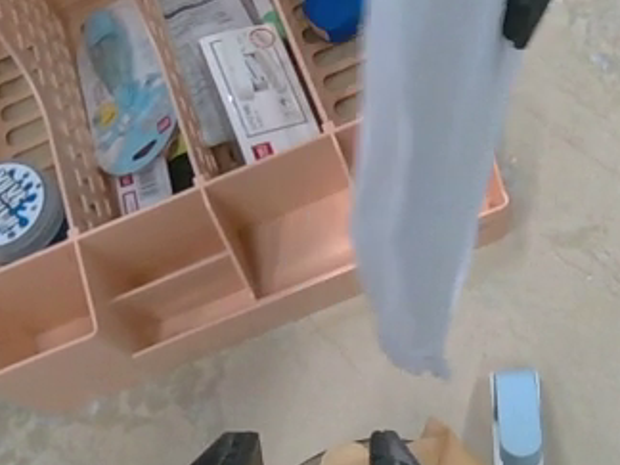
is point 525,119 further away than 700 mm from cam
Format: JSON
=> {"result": false}
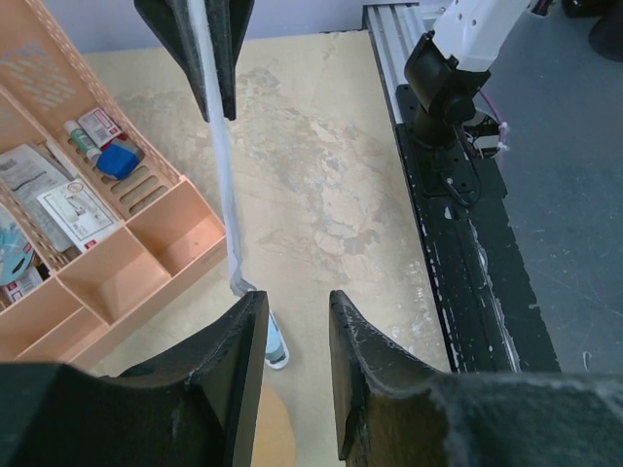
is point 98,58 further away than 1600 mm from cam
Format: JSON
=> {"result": false}
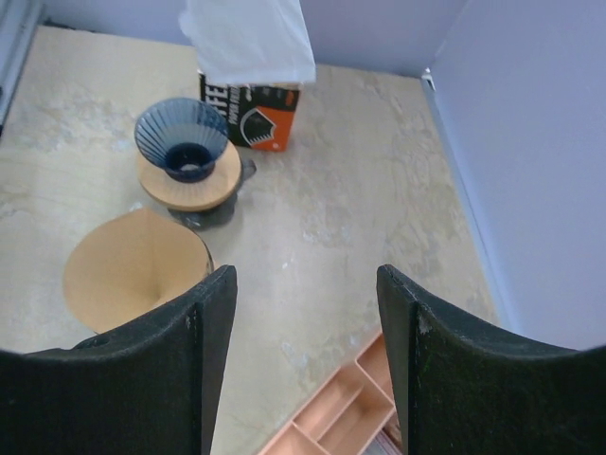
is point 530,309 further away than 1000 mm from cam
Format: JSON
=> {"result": false}
